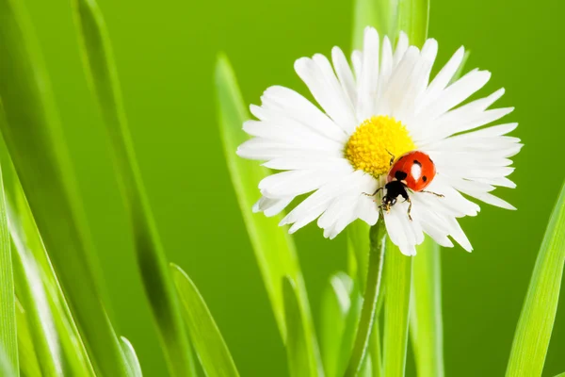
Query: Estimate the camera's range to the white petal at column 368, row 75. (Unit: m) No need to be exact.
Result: 0.12m.
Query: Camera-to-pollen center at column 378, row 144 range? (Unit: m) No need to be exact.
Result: 0.12m.
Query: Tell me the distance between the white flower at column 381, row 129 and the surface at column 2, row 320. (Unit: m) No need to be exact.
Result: 0.05m.
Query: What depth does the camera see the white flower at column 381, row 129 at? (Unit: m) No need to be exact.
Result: 0.12m.
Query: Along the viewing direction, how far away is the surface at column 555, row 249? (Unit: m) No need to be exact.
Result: 0.12m.
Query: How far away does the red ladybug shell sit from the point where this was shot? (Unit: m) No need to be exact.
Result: 0.11m.
